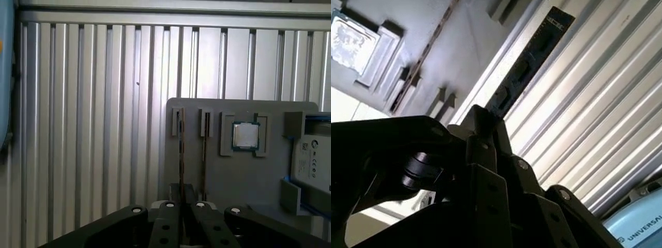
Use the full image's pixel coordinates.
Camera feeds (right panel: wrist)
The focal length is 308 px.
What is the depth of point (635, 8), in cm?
24.5
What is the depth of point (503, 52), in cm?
26.1
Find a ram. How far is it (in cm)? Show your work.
Pixel: (531, 59)
Edge pixels: (492, 112), (564, 12)
Apparent span = √((564 - 492)² + (112 - 12)²) = 123 px
Actual span ≈ 5.5 cm
Distance = focal length × actual span / apparent span = 308 × 5.5 / 123 = 13.8 cm
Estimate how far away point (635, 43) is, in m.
0.26
